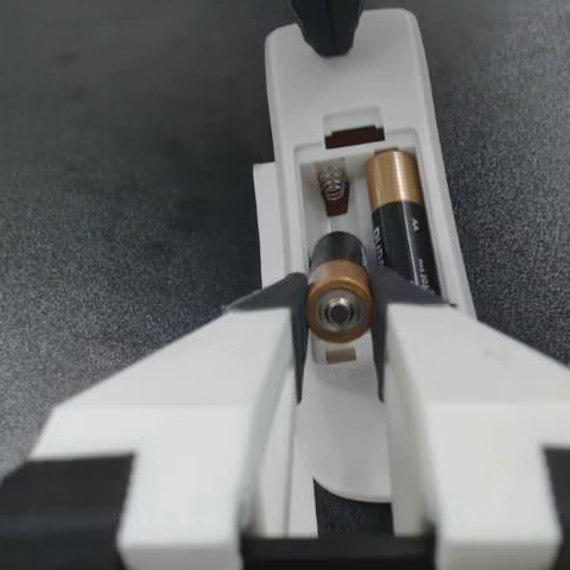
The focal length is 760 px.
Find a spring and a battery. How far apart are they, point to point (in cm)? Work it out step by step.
Spring: at (333, 178), depth ≈ 20.1 cm
Battery: at (398, 214), depth ≈ 18.9 cm
Difference across the image ≈ 1.9 cm
Depth difference = 20.1 - 18.9 = 1.2 cm
Distance = √(difference across the image² + depth difference²) = √(1.9² + 1.2²) = 2.2 cm
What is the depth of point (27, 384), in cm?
20.6
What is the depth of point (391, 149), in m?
0.199
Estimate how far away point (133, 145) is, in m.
0.237
